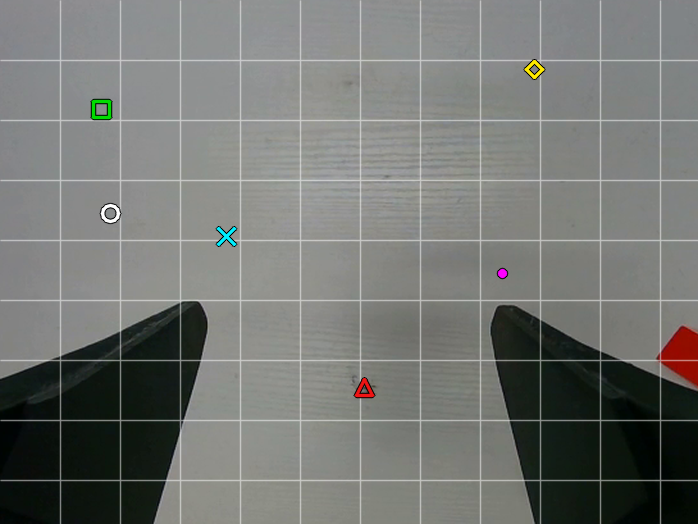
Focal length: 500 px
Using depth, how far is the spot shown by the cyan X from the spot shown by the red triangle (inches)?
5.0
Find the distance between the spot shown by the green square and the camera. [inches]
12.6
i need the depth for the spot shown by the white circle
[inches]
12.7
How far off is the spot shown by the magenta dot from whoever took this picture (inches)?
11.6
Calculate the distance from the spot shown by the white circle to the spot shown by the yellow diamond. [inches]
10.8
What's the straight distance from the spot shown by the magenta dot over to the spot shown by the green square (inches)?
10.6
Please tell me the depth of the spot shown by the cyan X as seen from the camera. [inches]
12.4
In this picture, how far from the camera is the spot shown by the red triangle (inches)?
12.2
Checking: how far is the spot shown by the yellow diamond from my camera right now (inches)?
11.2
